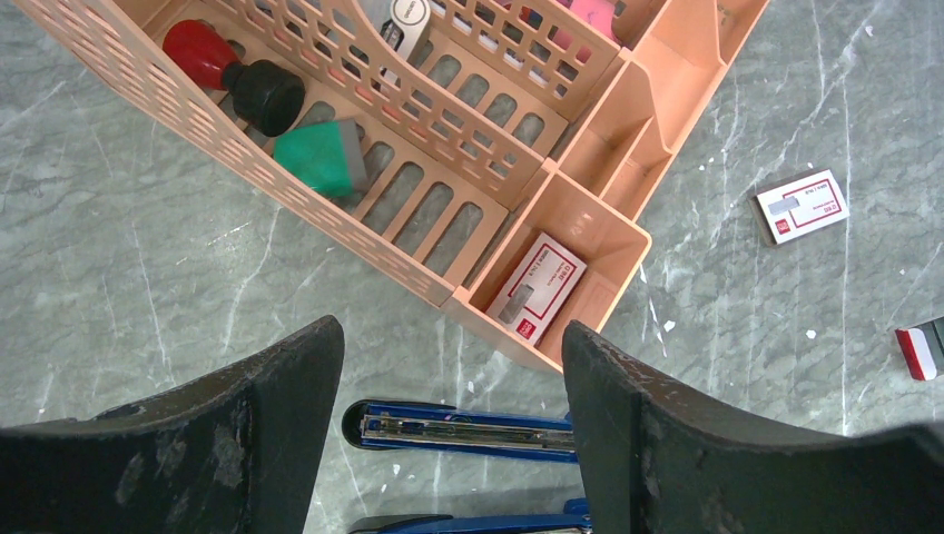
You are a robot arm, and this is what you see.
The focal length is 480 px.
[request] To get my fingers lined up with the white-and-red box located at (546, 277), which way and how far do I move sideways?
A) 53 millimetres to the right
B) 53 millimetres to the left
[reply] A
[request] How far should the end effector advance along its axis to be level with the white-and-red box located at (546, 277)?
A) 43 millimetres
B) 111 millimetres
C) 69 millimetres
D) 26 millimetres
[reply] B
